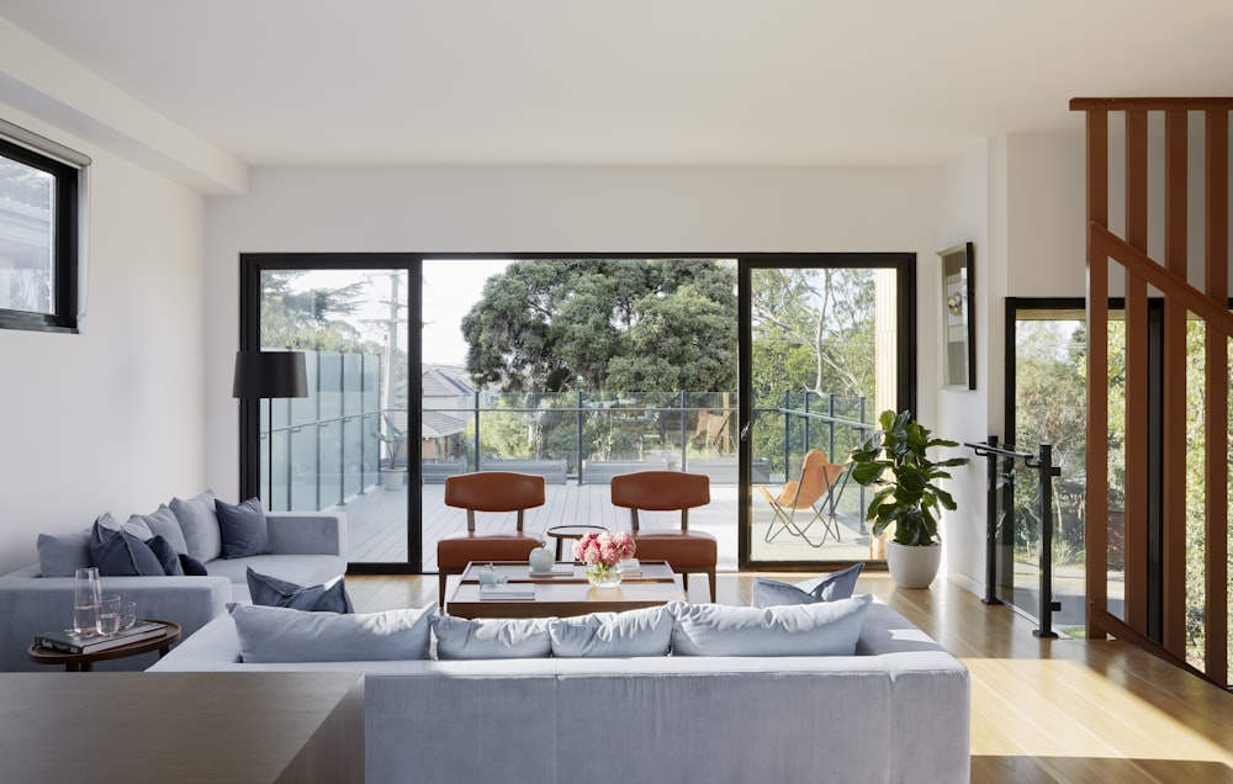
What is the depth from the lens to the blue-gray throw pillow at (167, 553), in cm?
458.2
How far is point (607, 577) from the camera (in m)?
4.836
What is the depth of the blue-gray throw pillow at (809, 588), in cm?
340.0
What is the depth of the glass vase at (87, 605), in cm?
336.7
